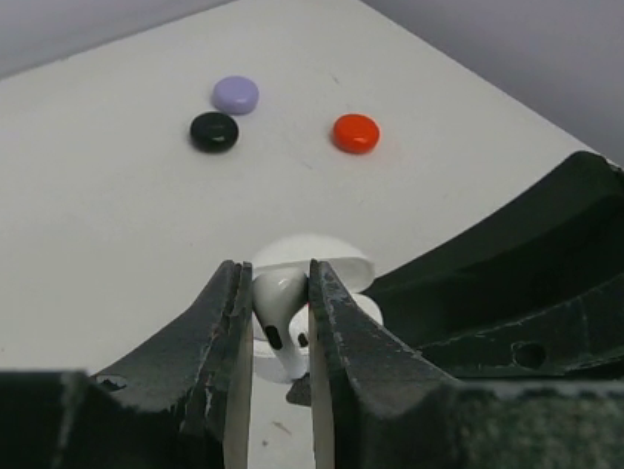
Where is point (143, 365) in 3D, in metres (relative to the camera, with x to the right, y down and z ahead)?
(-0.024, 0.018, 0.081)

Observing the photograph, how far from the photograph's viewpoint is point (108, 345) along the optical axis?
427mm

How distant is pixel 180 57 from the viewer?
0.660 meters

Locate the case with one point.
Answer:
(295, 248)

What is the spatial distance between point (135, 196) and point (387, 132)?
277 millimetres

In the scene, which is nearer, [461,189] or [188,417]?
[188,417]

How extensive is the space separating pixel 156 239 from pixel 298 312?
0.363 meters

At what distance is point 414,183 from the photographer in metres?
0.588

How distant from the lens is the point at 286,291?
0.152m

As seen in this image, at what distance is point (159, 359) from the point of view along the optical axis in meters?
0.084

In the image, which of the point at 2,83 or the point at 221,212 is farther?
the point at 2,83

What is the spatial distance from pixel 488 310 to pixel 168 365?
15.7cm

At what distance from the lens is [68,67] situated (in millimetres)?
620

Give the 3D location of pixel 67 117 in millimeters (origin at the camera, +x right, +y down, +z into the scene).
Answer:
(-248, -118, 569)

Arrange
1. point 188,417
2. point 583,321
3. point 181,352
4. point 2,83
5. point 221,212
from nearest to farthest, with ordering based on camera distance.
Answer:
1. point 188,417
2. point 181,352
3. point 583,321
4. point 221,212
5. point 2,83

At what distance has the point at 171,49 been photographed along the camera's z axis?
66.8 cm

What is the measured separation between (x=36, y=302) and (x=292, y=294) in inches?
13.99

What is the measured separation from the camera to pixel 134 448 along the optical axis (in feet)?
0.152
